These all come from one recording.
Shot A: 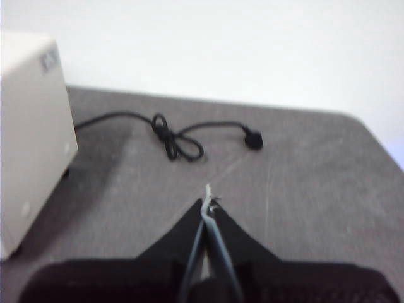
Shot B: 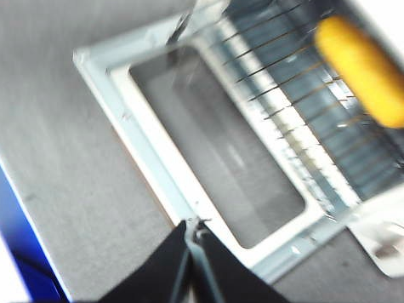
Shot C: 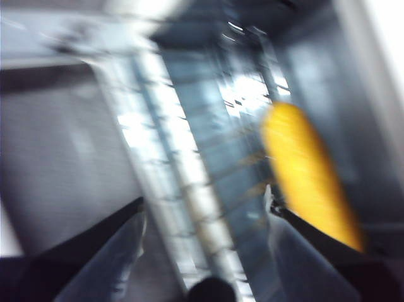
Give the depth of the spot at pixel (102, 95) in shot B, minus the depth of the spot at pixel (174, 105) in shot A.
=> -12.7 in.
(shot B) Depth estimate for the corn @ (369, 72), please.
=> Around 14.6 in.
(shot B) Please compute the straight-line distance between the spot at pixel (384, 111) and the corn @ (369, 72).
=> Around 1.6 in.
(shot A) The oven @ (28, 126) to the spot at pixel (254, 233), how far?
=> Around 12.2 in.
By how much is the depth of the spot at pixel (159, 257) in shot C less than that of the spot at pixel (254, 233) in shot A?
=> 6.1 in.
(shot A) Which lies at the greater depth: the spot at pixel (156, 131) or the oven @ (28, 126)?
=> The spot at pixel (156, 131).
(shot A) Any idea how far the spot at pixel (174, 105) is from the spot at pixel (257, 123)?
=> Around 8.1 in.
